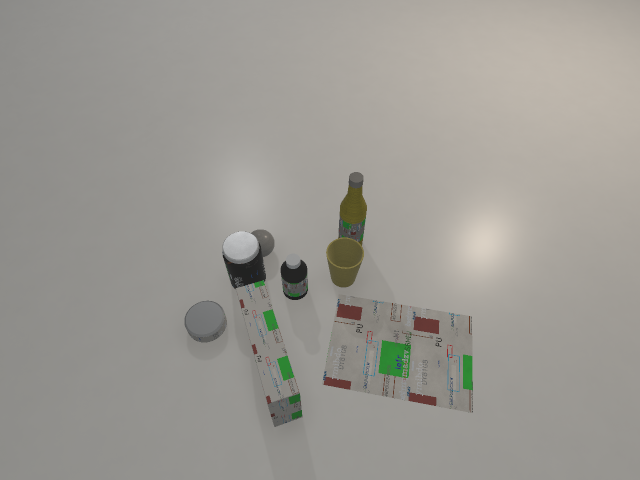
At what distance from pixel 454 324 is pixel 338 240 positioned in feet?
1.022

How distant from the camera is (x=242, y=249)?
3.069 feet

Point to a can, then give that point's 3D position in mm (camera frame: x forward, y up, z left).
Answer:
(205, 321), at (947, -171, 240)

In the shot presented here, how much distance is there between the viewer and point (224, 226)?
1.141m

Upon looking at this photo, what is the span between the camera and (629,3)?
1819 mm

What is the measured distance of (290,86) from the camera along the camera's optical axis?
148.8 cm

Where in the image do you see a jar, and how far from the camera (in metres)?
(243, 259), 0.922 metres

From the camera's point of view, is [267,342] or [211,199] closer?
[267,342]

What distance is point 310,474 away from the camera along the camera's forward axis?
0.808 meters

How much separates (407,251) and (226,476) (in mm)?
620

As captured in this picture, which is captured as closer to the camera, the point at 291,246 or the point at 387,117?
the point at 291,246

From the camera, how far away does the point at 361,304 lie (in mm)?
1011

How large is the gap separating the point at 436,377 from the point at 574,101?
3.497ft

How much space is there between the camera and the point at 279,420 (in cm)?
83.2

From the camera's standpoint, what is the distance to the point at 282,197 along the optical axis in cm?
119.9

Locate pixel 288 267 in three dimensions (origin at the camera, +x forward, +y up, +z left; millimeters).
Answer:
(940, -57, 66)

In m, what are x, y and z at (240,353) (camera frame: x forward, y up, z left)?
(0.942, -0.237, 0.166)

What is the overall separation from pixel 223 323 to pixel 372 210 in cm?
47.8

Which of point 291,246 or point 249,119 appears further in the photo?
point 249,119
